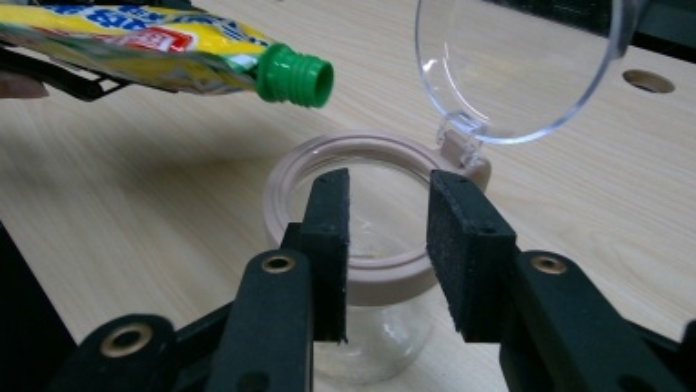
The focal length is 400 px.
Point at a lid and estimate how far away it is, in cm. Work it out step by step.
Pixel: (525, 24)
Opposite edges: (416, 51), (624, 51)
Apparent span = 624 - 416 = 208 px
True span ~ 7.6 cm
Distance = focal length * true span / apparent span = 400 * 7.6 / 208 = 14.6 cm
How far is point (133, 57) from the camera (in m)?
0.170
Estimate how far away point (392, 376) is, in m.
0.193
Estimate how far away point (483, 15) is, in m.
0.158
